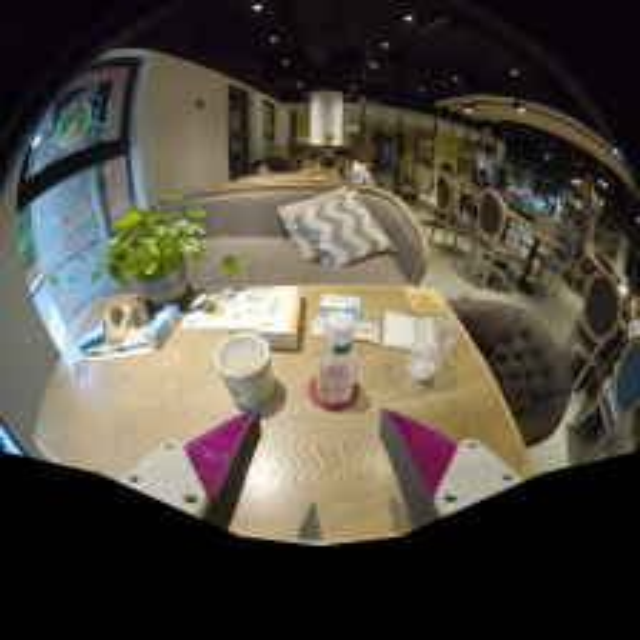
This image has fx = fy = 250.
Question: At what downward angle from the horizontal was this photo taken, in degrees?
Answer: 40

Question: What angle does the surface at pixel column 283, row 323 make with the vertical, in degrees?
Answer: 90

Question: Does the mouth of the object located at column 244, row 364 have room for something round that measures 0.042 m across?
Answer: Yes

